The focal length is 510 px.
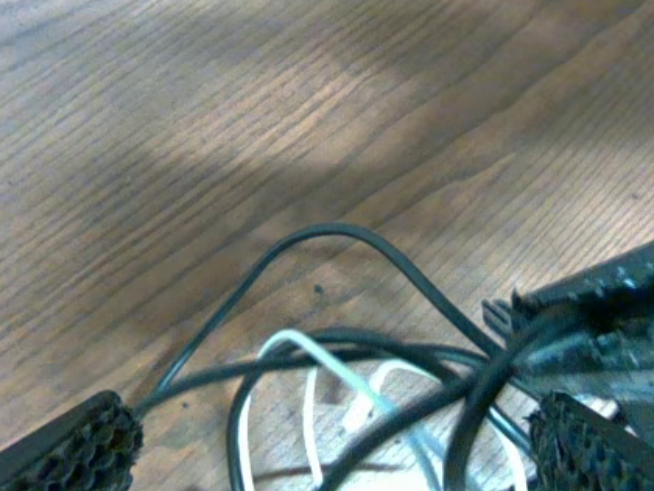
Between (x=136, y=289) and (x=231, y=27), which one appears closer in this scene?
(x=136, y=289)

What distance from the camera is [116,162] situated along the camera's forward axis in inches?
9.49

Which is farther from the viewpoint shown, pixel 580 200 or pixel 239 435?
pixel 580 200

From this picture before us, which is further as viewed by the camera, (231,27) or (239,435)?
(231,27)

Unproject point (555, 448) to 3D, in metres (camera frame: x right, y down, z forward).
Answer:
(0.041, 0.036, 0.089)

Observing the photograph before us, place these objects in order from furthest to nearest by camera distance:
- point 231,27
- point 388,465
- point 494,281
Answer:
point 231,27
point 494,281
point 388,465

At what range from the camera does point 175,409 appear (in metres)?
0.21

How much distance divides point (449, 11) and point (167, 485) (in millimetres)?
266

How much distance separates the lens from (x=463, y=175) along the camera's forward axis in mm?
246

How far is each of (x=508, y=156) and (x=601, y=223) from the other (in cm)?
5.5

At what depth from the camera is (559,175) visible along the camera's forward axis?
24.7 centimetres

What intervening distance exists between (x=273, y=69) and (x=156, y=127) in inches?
2.54

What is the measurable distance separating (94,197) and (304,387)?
0.428 feet

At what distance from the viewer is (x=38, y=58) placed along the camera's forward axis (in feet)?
0.83

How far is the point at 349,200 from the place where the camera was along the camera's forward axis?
0.789 ft

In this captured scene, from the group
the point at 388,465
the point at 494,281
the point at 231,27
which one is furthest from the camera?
the point at 231,27

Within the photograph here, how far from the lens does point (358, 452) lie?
0.21 meters

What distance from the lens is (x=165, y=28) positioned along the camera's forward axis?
10.21 inches

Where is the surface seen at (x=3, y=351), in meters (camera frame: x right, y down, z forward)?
(-0.139, 0.046, 0.219)

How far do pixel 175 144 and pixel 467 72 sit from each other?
15.2 cm

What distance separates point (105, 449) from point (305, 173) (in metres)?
0.17

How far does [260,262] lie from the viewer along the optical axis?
0.761 feet

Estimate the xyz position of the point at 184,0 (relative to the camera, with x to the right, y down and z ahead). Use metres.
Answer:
(-0.074, -0.128, 0.264)
